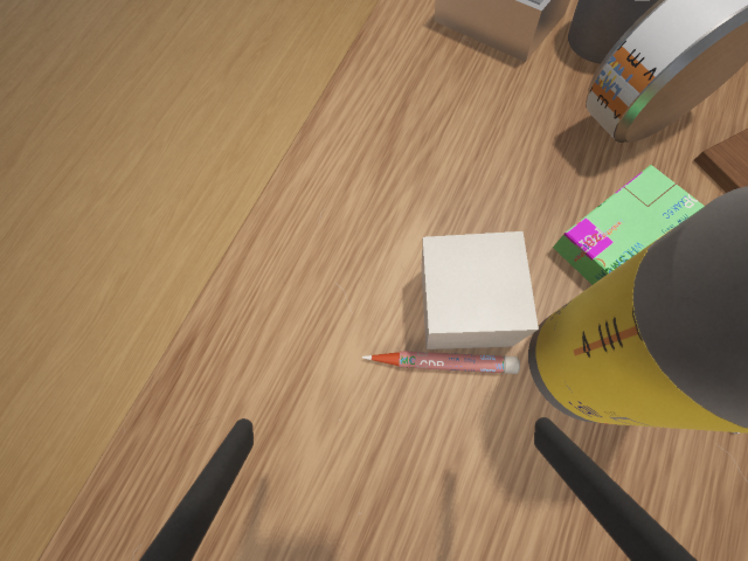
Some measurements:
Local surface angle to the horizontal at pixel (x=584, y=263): 90°
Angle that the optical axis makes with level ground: 70°
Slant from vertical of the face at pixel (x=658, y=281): 0°
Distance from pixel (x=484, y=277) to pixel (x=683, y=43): 0.143 m
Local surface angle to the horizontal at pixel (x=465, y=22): 90°
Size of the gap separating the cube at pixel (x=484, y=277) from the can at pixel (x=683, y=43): 0.094 m
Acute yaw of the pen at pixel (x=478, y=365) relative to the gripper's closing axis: 4°
